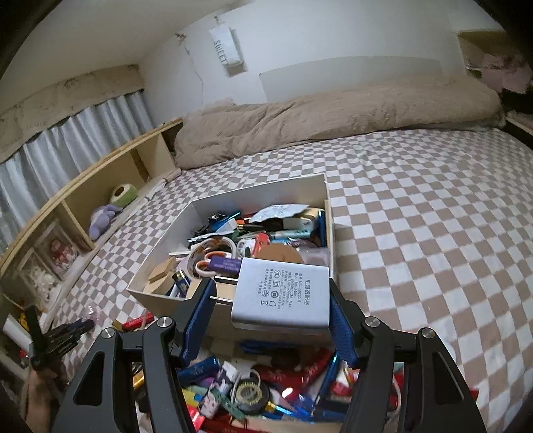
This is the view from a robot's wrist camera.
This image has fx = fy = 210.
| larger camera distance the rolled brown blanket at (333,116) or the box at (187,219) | rolled brown blanket |
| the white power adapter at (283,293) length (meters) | 0.046 |
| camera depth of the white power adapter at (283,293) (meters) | 0.094 |
